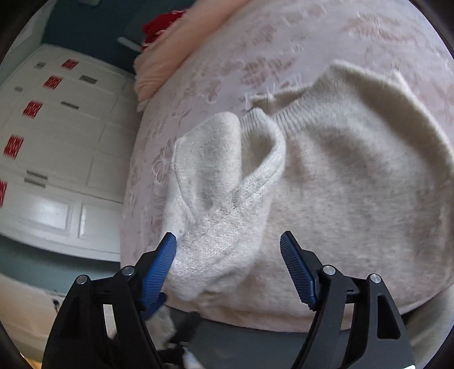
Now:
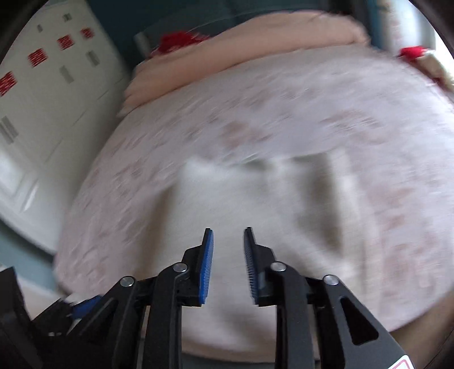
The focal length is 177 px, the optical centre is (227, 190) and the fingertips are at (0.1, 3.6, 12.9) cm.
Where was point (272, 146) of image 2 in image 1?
[301, 67]
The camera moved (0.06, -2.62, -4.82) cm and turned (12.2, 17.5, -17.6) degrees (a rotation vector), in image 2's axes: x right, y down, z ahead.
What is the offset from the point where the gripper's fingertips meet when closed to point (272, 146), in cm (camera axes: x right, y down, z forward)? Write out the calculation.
In image 1: (301, 67)
Lens distortion: too large to triangulate
Depth by eye ≈ 33.8 cm
Right of the camera ≈ 9.1 cm
Down from the camera ≈ -8.7 cm
From the fingertips = (right, down, depth) - fingertips = (9.1, -8.7, 33.8) - (0.1, 3.6, 12.9) = (9.0, -12.3, 20.9) cm
Is that point where the fingertips would close? no
